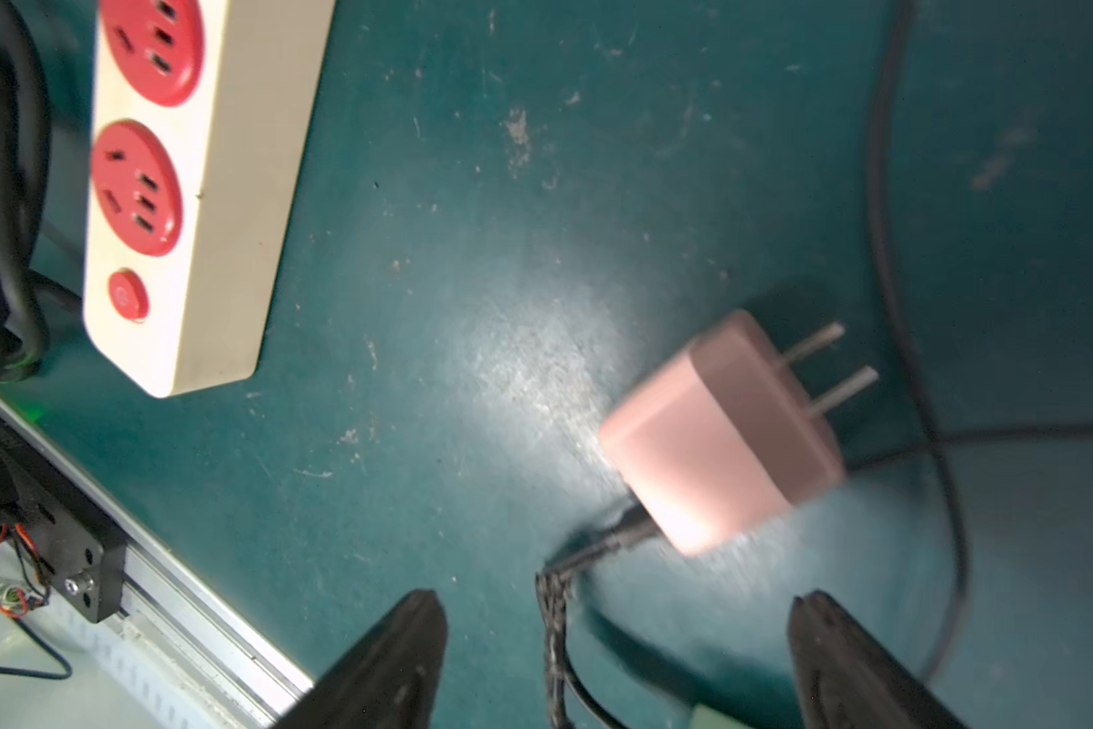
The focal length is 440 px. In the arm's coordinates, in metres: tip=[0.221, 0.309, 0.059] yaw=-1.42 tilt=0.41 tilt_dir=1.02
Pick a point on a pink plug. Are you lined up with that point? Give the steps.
Pink plug: pixel (718, 443)
Spot straight below the gripper: (656, 515)
Gap right in the image ≈ 0.019 m
Gap up in the image ≈ 0.032 m
Image right, in the arm's axes = (cos(yaw), sin(yaw)) = (cos(-1.42), sin(-1.42)) = (0.150, -0.989)
Image up, in the arm's axes = (-sin(yaw), cos(yaw)) = (0.989, 0.150)
Move = gap right × image right + gap up × image up = 0.019 × (0.150, -0.989) + 0.032 × (0.989, 0.150) = (0.034, -0.014) m
New position = tip + move = (0.221, 0.309) + (0.034, -0.014) = (0.255, 0.295) m
Distance to move = √(0.034² + (-0.014)²) = 0.037 m
Lined up (within 0.02 m)? 0.037 ≥ 0.02, so no
